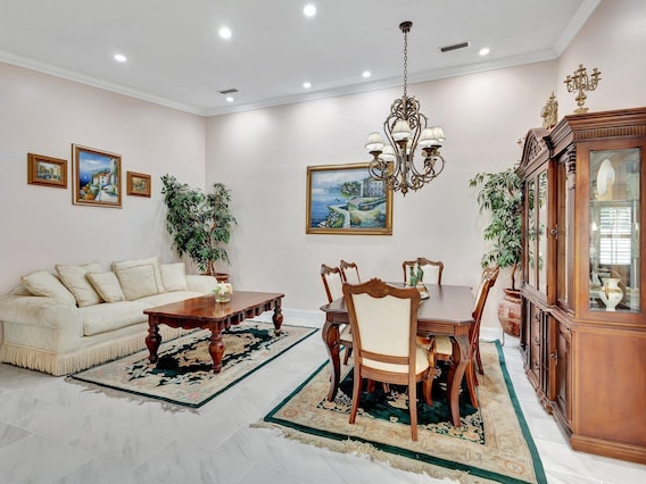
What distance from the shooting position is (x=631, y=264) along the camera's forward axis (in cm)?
221

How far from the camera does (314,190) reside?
18.0 ft

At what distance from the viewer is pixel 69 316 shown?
3.37 meters

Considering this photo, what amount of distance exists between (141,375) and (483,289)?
3.08 meters

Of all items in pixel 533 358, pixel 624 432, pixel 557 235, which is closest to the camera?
pixel 624 432

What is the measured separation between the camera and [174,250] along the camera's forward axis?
5.89 m

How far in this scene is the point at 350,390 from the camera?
3023mm

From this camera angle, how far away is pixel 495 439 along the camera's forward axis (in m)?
2.32

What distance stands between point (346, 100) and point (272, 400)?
13.7 feet

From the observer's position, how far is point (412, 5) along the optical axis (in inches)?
127

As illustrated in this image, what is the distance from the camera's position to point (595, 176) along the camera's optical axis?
2282 millimetres

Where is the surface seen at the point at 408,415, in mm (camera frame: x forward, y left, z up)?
(2621, -624, -1259)

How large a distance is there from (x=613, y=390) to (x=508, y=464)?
79 cm

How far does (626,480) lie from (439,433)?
3.20 feet

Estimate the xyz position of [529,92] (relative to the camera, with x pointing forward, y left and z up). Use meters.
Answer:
(4.34, -2.49, 1.80)

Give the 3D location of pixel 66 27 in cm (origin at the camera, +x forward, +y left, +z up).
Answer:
(354, 250, 209)

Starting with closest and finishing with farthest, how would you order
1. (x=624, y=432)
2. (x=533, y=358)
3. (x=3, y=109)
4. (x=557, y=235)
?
(x=624, y=432) < (x=557, y=235) < (x=533, y=358) < (x=3, y=109)

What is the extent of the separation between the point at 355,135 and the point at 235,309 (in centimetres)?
302

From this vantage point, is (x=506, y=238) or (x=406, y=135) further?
(x=506, y=238)

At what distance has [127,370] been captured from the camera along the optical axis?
345cm

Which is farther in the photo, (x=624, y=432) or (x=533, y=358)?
(x=533, y=358)

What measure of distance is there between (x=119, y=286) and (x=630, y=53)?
17.9 ft

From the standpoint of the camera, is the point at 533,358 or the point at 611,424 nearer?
the point at 611,424
